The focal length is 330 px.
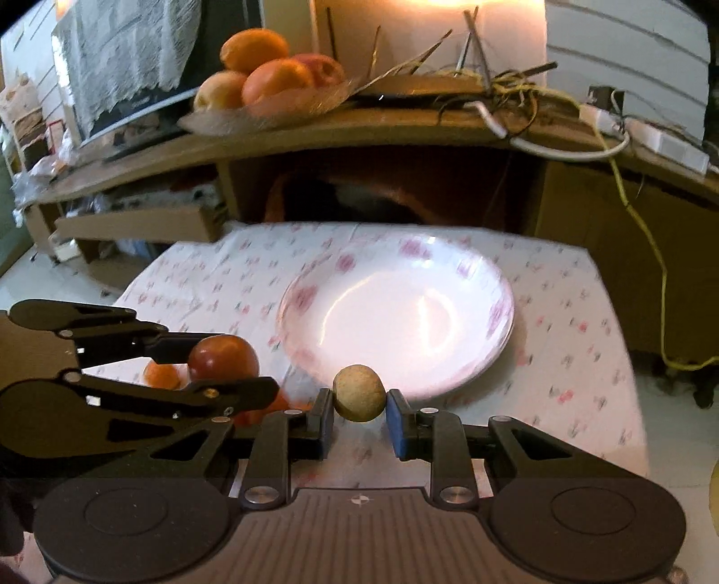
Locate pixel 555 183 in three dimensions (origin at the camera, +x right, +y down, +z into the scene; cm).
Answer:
(20.9, -14.5, 29.8)

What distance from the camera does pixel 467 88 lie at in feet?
1.212

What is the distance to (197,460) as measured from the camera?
63mm

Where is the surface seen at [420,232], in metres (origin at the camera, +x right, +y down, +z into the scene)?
(0.067, -0.098, 0.376)

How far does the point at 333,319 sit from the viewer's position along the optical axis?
0.927 ft

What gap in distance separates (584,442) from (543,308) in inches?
5.17

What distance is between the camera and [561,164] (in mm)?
281

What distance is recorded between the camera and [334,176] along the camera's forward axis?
1.410 ft

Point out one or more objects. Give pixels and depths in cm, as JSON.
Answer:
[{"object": "tomato", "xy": [224, 357], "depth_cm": 16.4}, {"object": "small tan round fruit", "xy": [358, 392], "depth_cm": 13.5}, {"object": "orange fruit", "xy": [161, 375], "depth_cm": 23.7}, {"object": "plate", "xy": [472, 269], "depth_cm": 27.9}]

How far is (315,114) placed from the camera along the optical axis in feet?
1.119

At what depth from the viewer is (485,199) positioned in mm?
446

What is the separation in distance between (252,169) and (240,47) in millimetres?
185

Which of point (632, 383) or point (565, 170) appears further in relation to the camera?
point (565, 170)

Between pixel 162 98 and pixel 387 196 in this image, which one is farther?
pixel 162 98

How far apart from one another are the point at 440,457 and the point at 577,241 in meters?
0.365

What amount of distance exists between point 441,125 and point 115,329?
327 mm

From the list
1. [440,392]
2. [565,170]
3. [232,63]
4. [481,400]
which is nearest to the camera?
[440,392]

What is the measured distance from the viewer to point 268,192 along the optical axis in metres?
0.464
